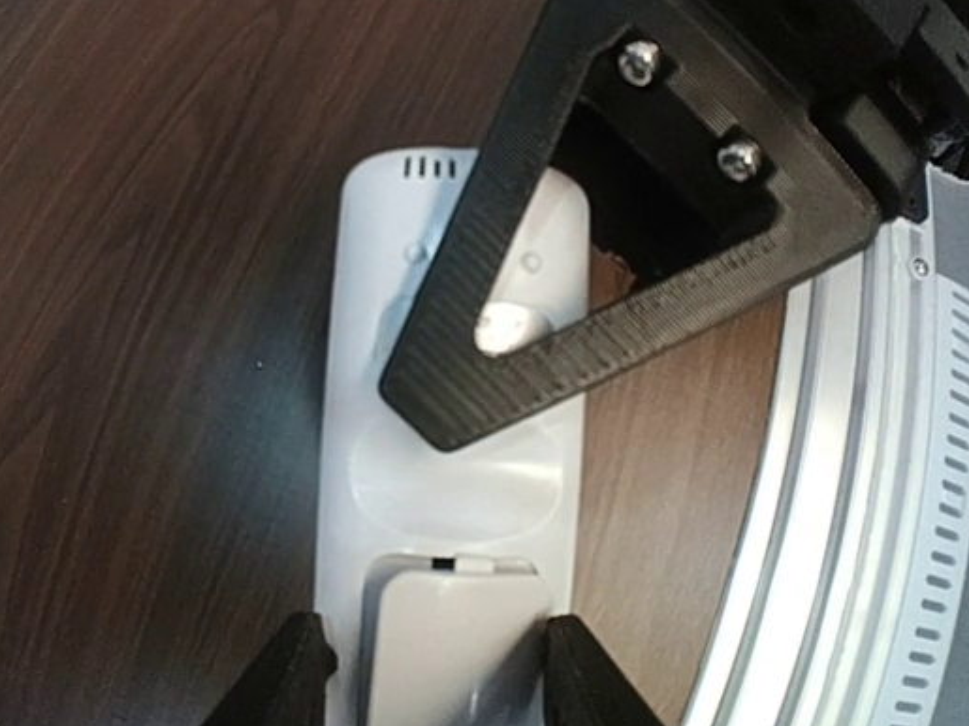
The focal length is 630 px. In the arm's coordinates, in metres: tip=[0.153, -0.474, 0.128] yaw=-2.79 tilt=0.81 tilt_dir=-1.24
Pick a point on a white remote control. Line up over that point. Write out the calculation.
White remote control: at (460, 467)
Spot straight below the gripper: (434, 644)
Error right in the image ≈ 0.004 m
Error up in the image ≈ 0.028 m
Image right, in the arm's axes = (cos(yaw), sin(yaw)) = (cos(-2.79), sin(-2.79)) = (-0.939, -0.344)
Image up, in the arm's axes = (-sin(yaw), cos(yaw)) = (0.344, -0.939)
Move = error right × image right + error up × image up = 0.004 × (-0.939, -0.344) + 0.028 × (0.344, -0.939) = (0.006, -0.028) m
New position = tip + move = (0.153, -0.474) + (0.006, -0.028) = (0.159, -0.502) m
Length of the move = √(0.006² + (-0.028)²) = 0.029 m
Lined up before moving (within 0.02 m)? 0.029 ≥ 0.02, so no
